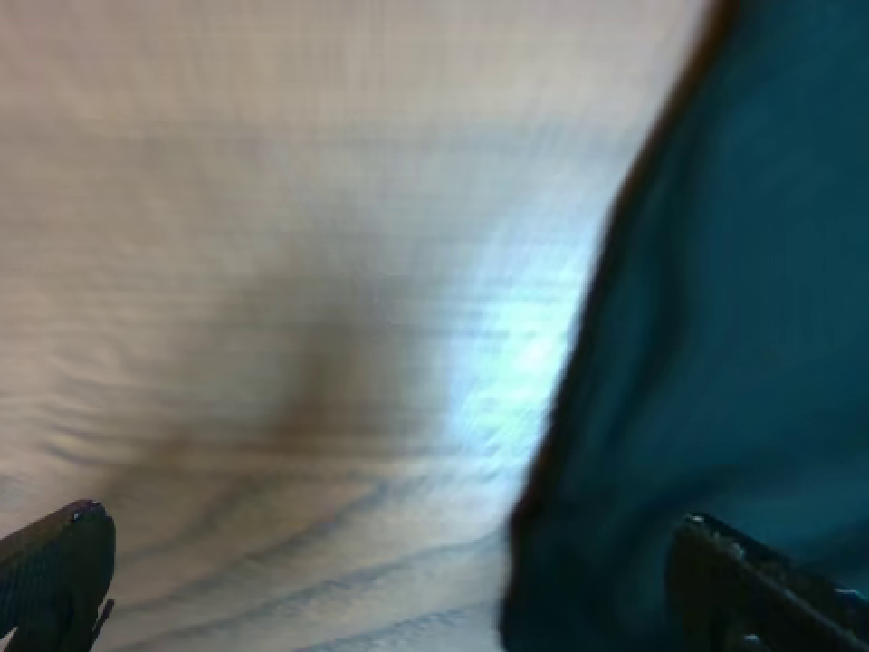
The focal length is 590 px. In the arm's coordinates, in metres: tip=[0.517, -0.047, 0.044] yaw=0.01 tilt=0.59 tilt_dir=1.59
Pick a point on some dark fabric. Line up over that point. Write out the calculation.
Dark fabric: at (764, 406)
Where the gripper would land: (392, 491)
Gap right in the picture ~ 0.092 m
Gap up in the picture ~ 0.021 m
Picture right, in the arm's axes = (cos(yaw), sin(yaw)) = (cos(0.01), sin(0.01)) = (1.000, 0.010)
Picture up, in the arm's axes = (-sin(yaw), cos(yaw)) = (-0.010, 1.000)
Move = gap right * picture right + gap up * picture up = 0.092 * (1.000, 0.010) + 0.021 * (-0.010, 1.000) = (0.092, 0.022) m
Goal = tip + move = (0.517, -0.047) + (0.092, 0.022) = (0.609, -0.025) m
Distance to move = sqrt(0.092**2 + 0.022**2) = 0.095 m
Lined up before moving (within 0.02 m)? 0.095 >= 0.02, so no
